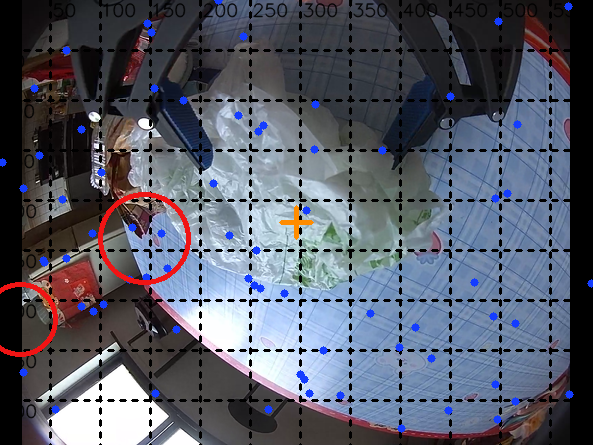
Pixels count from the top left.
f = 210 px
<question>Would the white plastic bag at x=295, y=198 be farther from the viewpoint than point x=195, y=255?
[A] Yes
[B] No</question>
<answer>[B] No</answer>
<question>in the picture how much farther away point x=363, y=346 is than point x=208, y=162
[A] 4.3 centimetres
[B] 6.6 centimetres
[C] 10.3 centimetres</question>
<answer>[C] 10.3 centimetres</answer>
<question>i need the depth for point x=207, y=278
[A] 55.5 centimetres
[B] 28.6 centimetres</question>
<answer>[B] 28.6 centimetres</answer>
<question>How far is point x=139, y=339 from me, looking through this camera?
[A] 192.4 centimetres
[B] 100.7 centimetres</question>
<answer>[B] 100.7 centimetres</answer>
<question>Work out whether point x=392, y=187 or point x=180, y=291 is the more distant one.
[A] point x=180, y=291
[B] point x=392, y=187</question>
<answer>[A] point x=180, y=291</answer>
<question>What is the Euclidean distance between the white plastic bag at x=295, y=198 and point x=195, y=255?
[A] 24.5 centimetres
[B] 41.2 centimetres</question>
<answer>[A] 24.5 centimetres</answer>
